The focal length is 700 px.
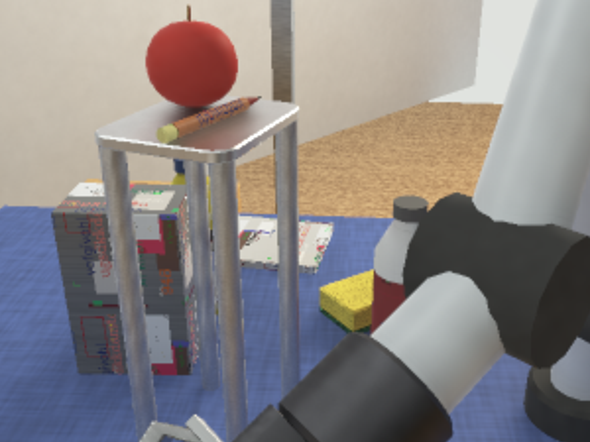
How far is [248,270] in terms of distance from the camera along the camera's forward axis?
0.820 meters

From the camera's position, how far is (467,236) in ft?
1.033

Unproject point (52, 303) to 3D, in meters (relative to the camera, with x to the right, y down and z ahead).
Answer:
(-0.254, 0.087, 0.760)

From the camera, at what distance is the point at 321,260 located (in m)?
0.839

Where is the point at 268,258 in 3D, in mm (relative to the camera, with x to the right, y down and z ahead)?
(-30, 44, 825)

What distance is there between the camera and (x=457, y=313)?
0.990ft

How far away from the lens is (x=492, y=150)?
33.5 cm

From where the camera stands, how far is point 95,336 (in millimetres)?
628

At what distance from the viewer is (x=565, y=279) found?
0.297 meters

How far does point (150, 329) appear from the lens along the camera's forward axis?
24.47 inches

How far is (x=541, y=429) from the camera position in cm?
55.3

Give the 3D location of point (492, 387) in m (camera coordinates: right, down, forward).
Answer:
(0.177, 0.150, 0.612)
